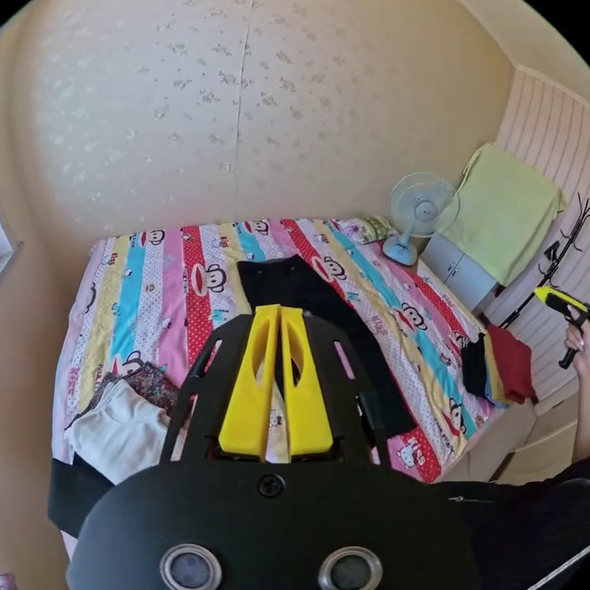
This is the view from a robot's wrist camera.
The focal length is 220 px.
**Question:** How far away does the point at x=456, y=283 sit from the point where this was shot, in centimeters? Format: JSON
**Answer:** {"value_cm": 214.5}

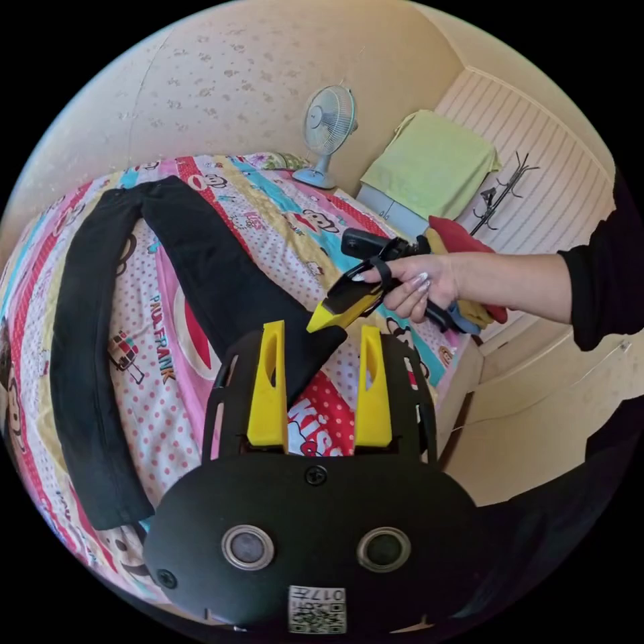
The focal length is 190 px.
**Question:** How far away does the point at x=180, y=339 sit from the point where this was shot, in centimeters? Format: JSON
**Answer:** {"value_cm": 27.7}

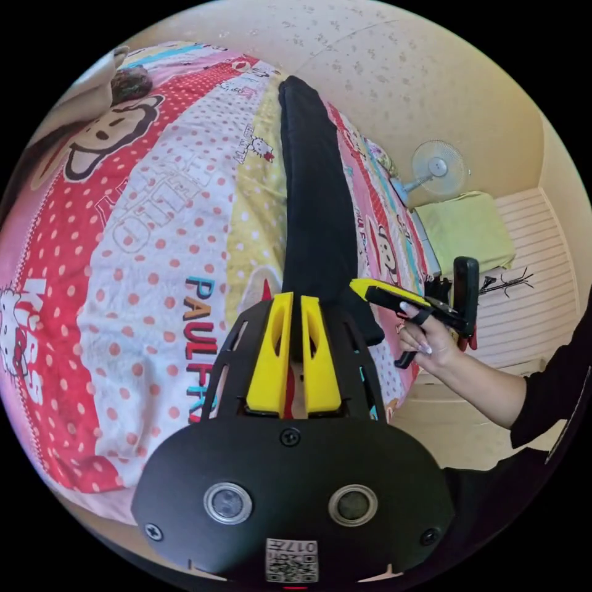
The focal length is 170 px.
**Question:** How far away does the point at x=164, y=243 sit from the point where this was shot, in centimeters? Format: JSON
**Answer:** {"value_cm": 10.7}

